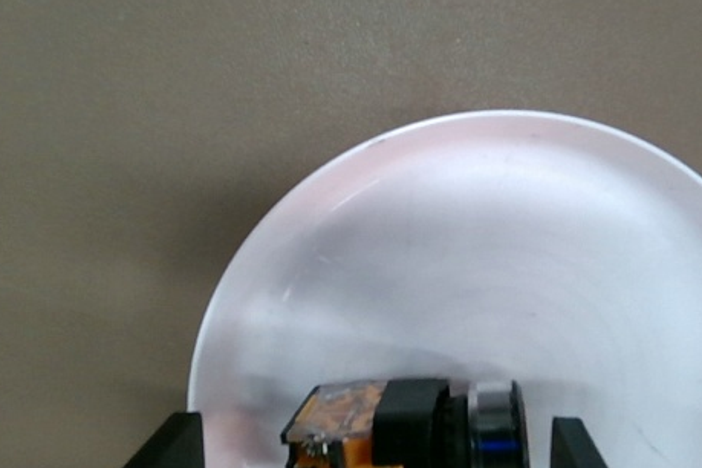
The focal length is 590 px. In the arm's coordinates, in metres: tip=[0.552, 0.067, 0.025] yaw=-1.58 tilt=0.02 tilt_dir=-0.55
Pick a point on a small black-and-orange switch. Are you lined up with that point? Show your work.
Small black-and-orange switch: pixel (403, 448)
Where the gripper would land: (382, 431)
Gap right in the picture ≈ 0.006 m
Gap up in the picture ≈ -0.003 m
Picture right, in the arm's axes = (cos(yaw), sin(yaw)) = (cos(-1.58), sin(-1.58)) = (-0.009, -1.000)
Picture up, in the arm's axes = (-sin(yaw), cos(yaw)) = (1.000, -0.009)
Move = gap right * picture right + gap up * picture up = 0.006 * (-0.009, -1.000) + (-0.003) * (1.000, -0.009) = (-0.003, -0.006) m
New position = tip + move = (0.552, 0.067) + (-0.003, -0.006) = (0.549, 0.061) m
Length of the move = sqrt((-0.003)^2 + (-0.006)^2) = 0.007 m
Lined up (within 0.02 m)? 0.007 < 0.02, so yes
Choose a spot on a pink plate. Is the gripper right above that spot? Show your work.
Pink plate: pixel (572, 243)
Where the gripper would land: (382, 431)
Gap right in the picture ≈ 0.060 m
Gap up in the picture ≈ 0.048 m
Picture right, in the arm's axes = (cos(yaw), sin(yaw)) = (cos(-1.58), sin(-1.58)) = (-0.009, -1.000)
Picture up, in the arm's axes = (-sin(yaw), cos(yaw)) = (1.000, -0.009)
Move = gap right * picture right + gap up * picture up = 0.060 * (-0.009, -1.000) + 0.048 * (1.000, -0.009) = (0.047, -0.060) m
New position = tip + move = (0.552, 0.067) + (0.047, -0.060) = (0.599, 0.007) m
Length of the move = sqrt(0.047^2 + (-0.060)^2) = 0.076 m
Lined up (within 0.02 m)? 0.076 >= 0.02, so no
